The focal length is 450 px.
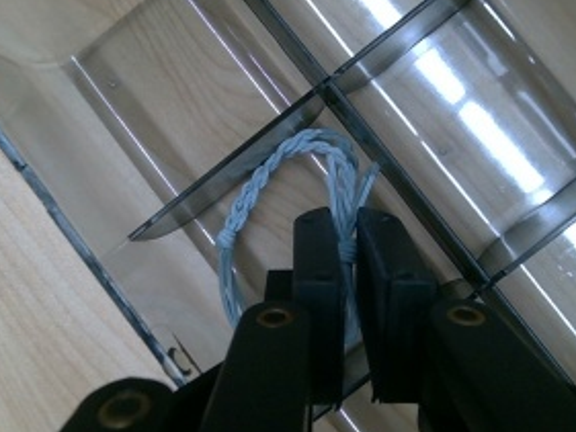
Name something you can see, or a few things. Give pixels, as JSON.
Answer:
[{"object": "pale blue braided cord", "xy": [261, 177]}]

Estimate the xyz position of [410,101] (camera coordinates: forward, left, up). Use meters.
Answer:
(0.125, -0.035, 0.033)

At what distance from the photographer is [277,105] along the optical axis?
0.13 m

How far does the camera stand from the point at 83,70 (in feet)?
0.44

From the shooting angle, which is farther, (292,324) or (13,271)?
(13,271)

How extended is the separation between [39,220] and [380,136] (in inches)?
4.10

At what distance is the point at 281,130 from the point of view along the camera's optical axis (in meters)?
0.12

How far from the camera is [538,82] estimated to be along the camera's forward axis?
121mm

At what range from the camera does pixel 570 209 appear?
116mm

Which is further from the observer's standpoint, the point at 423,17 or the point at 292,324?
the point at 423,17

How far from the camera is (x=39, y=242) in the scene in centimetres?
13.7

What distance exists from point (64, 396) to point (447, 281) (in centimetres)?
11.7

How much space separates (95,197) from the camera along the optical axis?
0.443 ft

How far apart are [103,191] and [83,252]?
2.07 inches

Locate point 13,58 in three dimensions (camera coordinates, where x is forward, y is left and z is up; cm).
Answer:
(13.7, 8.3, 4.8)

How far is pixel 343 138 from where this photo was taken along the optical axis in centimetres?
12.6

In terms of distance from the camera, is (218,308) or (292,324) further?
(218,308)

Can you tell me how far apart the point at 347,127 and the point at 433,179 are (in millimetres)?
28
